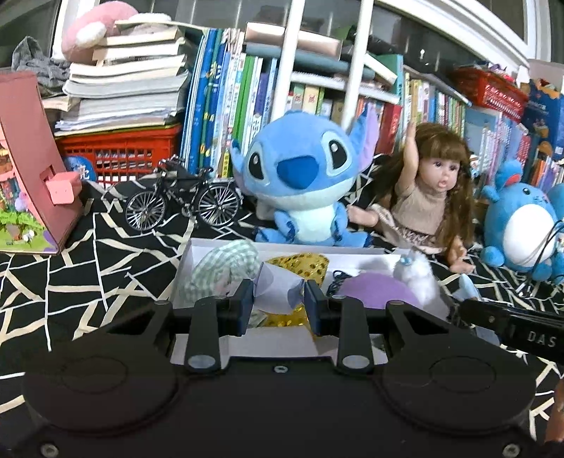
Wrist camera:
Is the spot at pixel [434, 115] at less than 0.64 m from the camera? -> yes
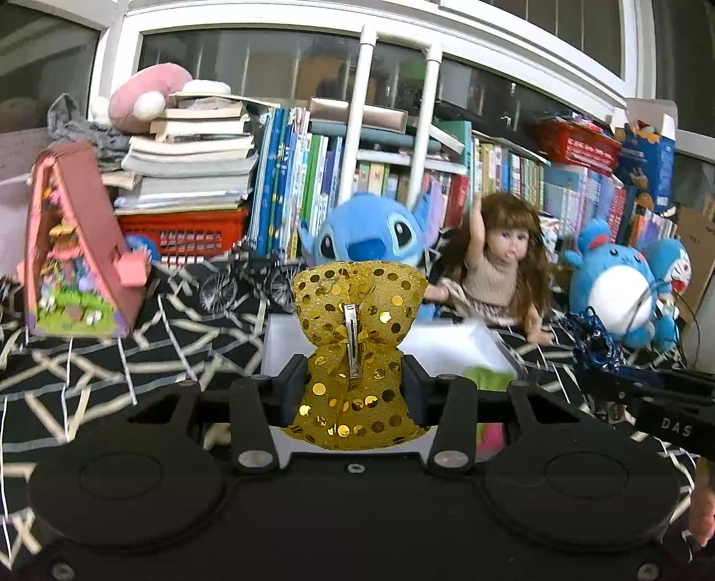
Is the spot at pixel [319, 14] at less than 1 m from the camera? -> yes
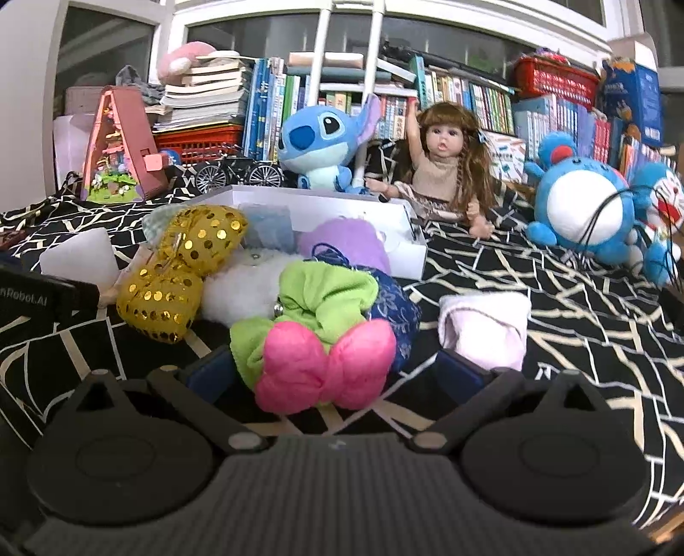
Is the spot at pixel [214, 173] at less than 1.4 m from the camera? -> yes
